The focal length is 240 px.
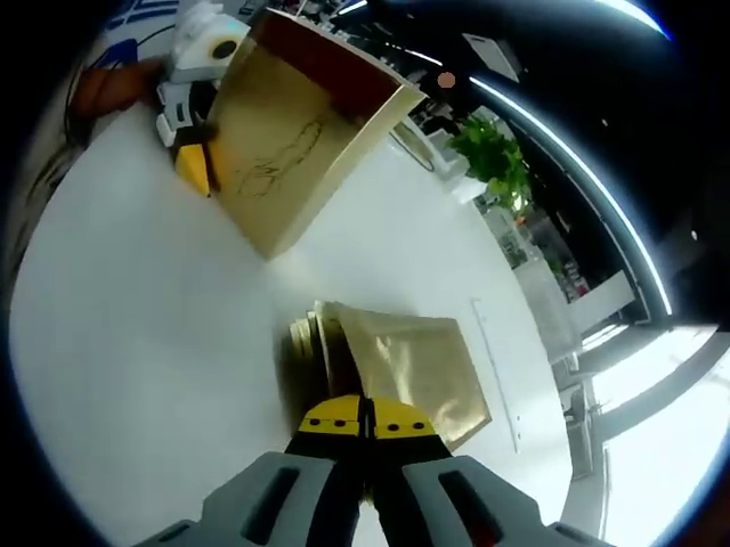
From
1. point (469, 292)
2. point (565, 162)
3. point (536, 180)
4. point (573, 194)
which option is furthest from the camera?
point (536, 180)

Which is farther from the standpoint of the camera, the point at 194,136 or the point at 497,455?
the point at 497,455

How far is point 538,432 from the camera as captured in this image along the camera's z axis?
1.243 ft

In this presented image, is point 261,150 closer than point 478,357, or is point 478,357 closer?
point 261,150

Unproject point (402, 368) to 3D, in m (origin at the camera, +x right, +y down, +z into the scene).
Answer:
(0.018, 0.058, 0.152)

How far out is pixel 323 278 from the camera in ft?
0.68

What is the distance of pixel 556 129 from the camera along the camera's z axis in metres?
2.60

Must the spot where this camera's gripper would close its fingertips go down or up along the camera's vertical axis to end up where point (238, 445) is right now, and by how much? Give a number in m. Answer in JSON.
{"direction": "down", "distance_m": 0.037}

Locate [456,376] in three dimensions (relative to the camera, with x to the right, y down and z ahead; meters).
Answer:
(0.072, 0.085, 0.195)

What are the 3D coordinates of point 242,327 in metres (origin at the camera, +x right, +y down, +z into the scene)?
(-0.085, 0.030, 0.137)

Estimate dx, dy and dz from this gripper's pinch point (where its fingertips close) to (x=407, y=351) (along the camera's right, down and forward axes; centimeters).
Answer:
(1.2, -0.5, 3.9)

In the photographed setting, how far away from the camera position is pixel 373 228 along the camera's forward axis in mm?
307

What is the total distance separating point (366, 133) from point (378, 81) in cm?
2.9

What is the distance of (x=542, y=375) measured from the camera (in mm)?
575

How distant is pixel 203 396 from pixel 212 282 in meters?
0.07

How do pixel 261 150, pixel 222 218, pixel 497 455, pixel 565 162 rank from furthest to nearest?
1. pixel 565 162
2. pixel 497 455
3. pixel 222 218
4. pixel 261 150

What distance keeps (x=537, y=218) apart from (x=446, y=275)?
5978mm

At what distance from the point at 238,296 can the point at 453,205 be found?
0.71 m

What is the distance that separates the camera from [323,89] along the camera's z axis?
88 mm

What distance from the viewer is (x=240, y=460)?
0.296 ft

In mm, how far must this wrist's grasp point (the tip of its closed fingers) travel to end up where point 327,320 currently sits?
50

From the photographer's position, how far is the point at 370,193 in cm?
35.6

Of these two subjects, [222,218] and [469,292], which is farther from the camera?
[469,292]

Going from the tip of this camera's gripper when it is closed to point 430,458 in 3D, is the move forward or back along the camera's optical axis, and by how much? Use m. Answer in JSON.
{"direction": "back", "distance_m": 0.069}

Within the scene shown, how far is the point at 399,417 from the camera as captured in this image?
3.38 inches

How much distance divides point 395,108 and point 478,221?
3.041 feet
